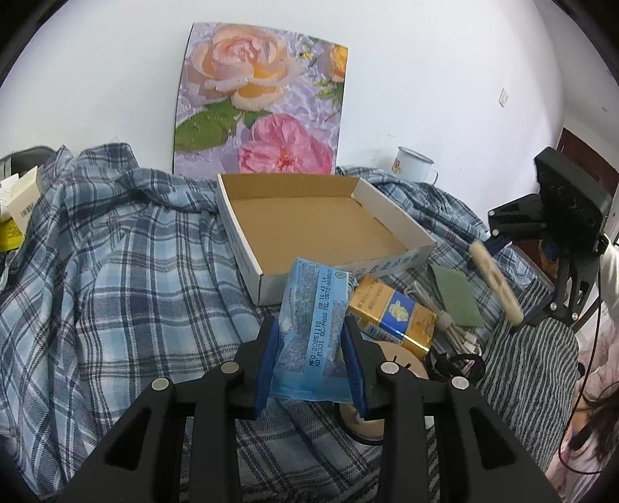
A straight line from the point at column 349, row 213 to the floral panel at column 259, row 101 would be 0.24 m long.
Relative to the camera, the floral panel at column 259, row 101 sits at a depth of 0.32 m.
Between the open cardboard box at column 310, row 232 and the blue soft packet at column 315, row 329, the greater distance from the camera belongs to the open cardboard box.
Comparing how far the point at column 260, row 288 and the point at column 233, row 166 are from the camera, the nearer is the point at column 260, row 288.
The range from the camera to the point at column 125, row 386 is 0.11 m.
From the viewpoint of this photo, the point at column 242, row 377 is 0.07 m away.
